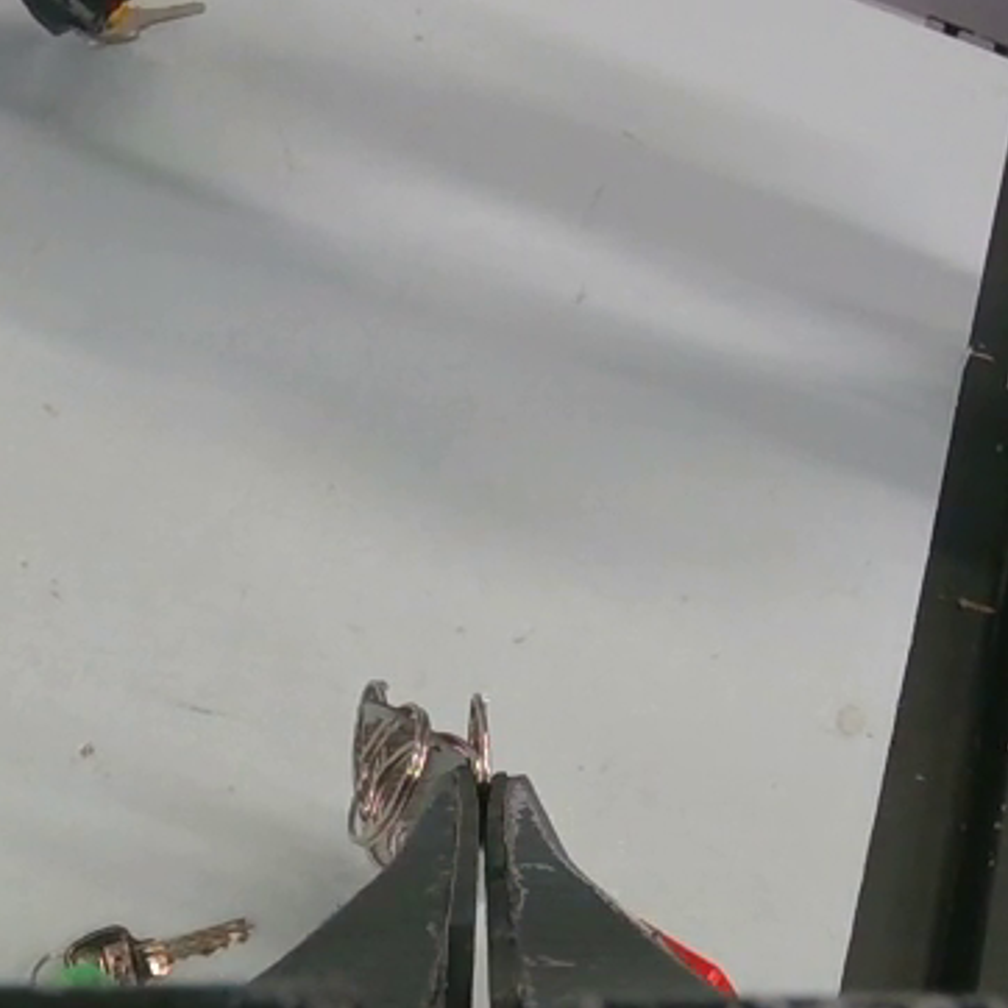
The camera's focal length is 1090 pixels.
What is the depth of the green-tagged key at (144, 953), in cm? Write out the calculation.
Real span: about 5.0 cm
Edges: (42, 958), (220, 950)
Apparent span = sqrt((220 - 42)^2 + (958 - 950)^2) = 178 px
Distance from the camera = focal length * real span / apparent span = 1090 * 5.0 / 178 = 30.6 cm
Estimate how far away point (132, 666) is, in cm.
35.2
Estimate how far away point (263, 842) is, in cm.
33.4
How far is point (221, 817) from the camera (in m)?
0.336
